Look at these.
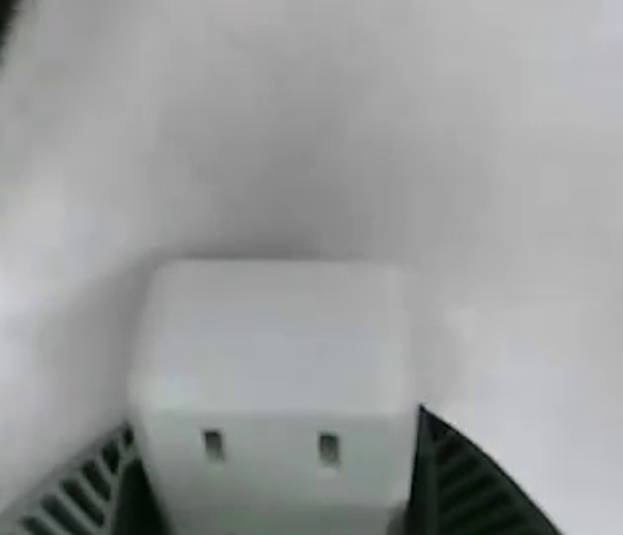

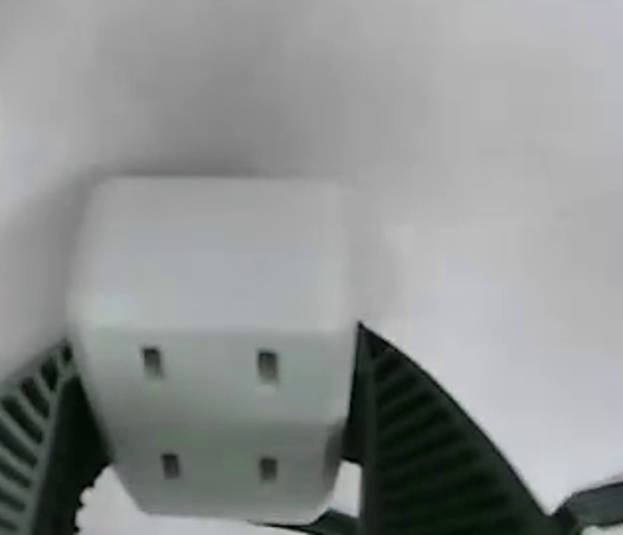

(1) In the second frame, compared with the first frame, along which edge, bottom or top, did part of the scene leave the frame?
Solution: top
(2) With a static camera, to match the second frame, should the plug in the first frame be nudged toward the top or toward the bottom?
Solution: toward the top
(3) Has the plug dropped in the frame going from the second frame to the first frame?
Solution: yes
